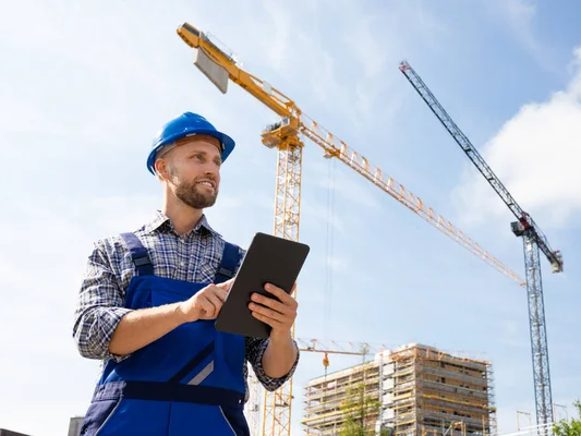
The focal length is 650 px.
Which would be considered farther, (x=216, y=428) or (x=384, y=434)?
(x=384, y=434)

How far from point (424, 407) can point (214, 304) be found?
78.1 meters

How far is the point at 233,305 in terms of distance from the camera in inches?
85.5

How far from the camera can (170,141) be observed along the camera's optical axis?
2737 mm

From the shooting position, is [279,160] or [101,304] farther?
[279,160]

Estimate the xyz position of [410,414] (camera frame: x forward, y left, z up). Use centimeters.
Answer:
(7545, -1403, -2302)

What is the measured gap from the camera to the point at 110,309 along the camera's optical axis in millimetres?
2279

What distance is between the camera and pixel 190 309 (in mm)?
2100

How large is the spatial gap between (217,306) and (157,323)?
0.67 ft

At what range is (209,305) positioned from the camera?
2.10 meters

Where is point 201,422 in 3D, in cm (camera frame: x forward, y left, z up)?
(217, 30, -68)

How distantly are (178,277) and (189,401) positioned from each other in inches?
20.7

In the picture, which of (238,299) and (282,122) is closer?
(238,299)

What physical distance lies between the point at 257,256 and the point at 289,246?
0.11m

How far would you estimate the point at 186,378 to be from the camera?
7.27 ft

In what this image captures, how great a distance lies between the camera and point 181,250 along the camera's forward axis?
102 inches

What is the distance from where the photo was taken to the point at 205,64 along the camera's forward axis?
41290 mm

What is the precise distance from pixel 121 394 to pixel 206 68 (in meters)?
40.3

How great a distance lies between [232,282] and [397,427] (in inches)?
3143

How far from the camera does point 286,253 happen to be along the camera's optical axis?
219 centimetres

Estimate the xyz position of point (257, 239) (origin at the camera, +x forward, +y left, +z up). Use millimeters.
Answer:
(2110, 106, -69)

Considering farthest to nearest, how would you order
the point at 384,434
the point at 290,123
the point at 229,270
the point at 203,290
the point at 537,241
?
the point at 537,241 → the point at 290,123 → the point at 384,434 → the point at 229,270 → the point at 203,290

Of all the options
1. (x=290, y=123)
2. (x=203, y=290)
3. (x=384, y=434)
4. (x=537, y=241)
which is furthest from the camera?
(x=537, y=241)
